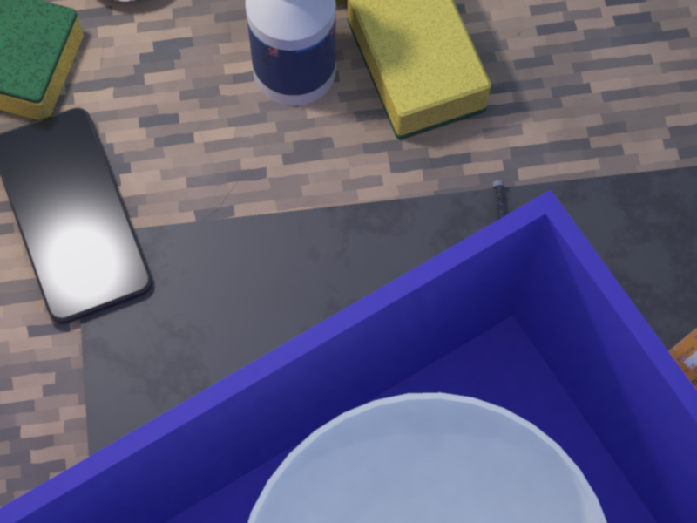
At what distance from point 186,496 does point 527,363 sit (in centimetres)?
23.5

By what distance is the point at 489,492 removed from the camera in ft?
2.668

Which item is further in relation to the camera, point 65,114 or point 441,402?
point 65,114

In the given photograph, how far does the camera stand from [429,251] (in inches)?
38.90

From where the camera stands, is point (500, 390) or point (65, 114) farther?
point (65, 114)

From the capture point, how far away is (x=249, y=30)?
0.972 meters

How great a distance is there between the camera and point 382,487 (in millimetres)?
812

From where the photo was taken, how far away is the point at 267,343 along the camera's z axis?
96.4 cm

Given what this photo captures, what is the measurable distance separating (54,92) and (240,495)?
30.9 cm

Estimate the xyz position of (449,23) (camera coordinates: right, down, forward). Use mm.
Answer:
(68, -161, 1011)

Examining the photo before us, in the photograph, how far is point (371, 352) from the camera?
2.802ft

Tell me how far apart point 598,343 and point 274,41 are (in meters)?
0.287

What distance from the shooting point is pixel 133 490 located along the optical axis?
2.691 feet

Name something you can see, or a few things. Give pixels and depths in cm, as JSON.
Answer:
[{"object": "bolt", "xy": [499, 197], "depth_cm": 99.7}]

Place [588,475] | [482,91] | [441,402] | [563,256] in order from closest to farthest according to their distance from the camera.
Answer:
[441,402]
[563,256]
[588,475]
[482,91]

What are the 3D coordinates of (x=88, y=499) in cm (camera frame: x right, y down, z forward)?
(-13.8, 12.6, 78.7)

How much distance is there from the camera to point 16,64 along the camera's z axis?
39.49 inches

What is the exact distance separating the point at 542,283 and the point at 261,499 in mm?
235
